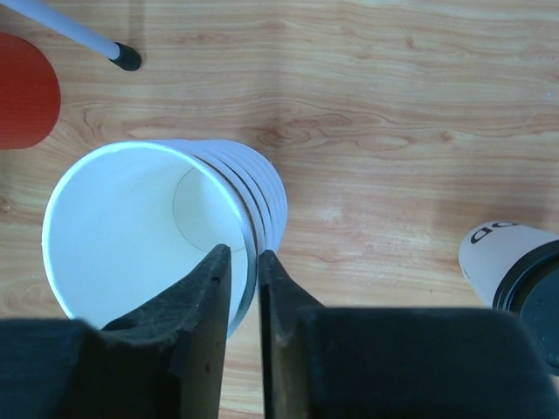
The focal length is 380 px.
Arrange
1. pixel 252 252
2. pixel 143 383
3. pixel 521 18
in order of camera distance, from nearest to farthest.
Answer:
pixel 143 383
pixel 252 252
pixel 521 18

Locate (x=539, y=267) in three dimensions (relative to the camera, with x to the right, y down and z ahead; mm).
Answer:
(155, 35, 231)

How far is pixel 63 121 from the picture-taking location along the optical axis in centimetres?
34.8

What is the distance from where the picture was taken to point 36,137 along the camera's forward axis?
340mm

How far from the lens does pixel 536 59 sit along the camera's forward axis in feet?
1.012

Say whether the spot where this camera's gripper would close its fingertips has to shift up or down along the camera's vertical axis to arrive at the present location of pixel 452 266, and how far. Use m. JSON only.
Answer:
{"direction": "down", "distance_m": 0.035}

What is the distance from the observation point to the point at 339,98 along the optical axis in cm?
32.5

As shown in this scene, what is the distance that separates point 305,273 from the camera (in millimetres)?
362

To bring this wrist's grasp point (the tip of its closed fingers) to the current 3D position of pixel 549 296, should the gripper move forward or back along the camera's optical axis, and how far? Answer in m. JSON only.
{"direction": "forward", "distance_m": 0.080}

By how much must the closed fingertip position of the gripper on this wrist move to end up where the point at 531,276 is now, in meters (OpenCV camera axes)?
(0.165, 0.023, 0.083)

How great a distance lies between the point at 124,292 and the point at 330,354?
16.4 cm

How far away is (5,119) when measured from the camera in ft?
0.945

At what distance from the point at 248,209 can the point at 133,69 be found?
0.253 meters

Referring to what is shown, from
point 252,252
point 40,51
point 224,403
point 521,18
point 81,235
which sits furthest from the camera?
point 224,403

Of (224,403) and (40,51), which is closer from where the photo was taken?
(40,51)

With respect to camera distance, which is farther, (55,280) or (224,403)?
(224,403)

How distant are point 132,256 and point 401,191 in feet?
0.792

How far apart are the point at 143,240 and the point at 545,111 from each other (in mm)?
328

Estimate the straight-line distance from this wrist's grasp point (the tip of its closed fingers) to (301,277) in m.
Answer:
0.223

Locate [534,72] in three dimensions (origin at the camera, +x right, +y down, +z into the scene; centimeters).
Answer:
(20.5, -11.1, 31.0)

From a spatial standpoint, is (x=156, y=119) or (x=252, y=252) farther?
(x=156, y=119)

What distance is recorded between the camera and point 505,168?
328 mm

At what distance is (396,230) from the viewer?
1.136ft

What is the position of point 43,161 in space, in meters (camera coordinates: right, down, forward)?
(-0.236, -0.048, 0.358)

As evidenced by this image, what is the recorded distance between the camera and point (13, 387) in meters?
0.029

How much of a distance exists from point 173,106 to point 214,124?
4.1 cm
